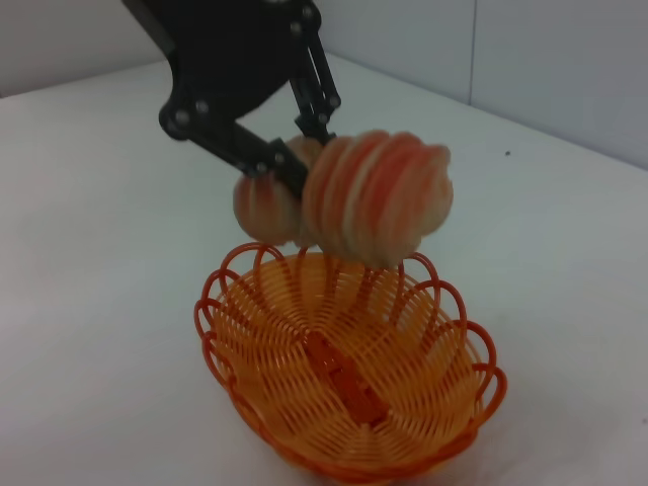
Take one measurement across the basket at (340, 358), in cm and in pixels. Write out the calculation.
Real size ≈ 12.2 cm
Edges: (247, 423), (444, 281)
Apparent size = √((444 - 247)² + (423 - 281)²) = 243 px
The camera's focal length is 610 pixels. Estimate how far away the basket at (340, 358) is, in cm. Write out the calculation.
Depth = focal length · real size / apparent size = 610 · 12.2 / 243 = 30.6 cm
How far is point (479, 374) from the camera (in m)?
0.277
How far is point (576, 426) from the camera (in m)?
0.290
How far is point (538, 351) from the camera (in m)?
0.333
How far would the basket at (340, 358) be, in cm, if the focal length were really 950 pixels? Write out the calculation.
Depth = focal length · real size / apparent size = 950 · 12.2 / 243 = 47.7 cm
